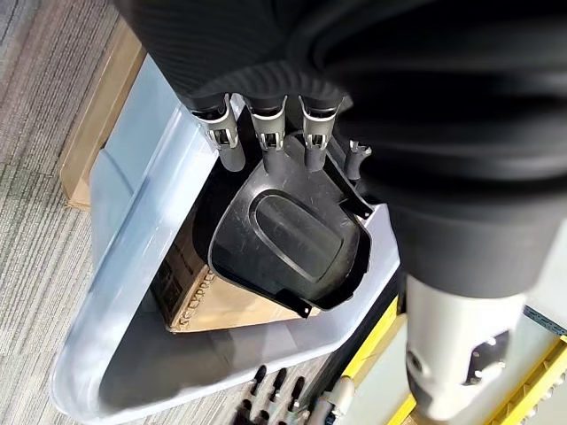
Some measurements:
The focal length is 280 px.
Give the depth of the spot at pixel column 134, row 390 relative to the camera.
Around 21.4 cm.
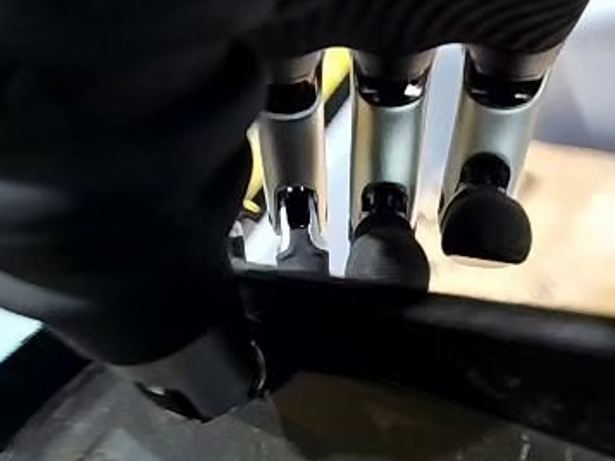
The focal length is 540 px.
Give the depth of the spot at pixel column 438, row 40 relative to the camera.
Around 9.4 cm.
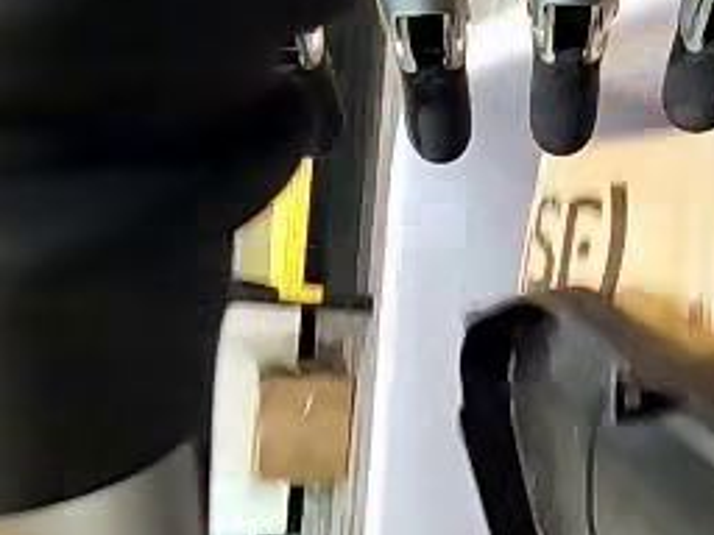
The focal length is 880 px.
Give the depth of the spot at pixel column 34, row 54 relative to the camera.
Around 5.1 cm.
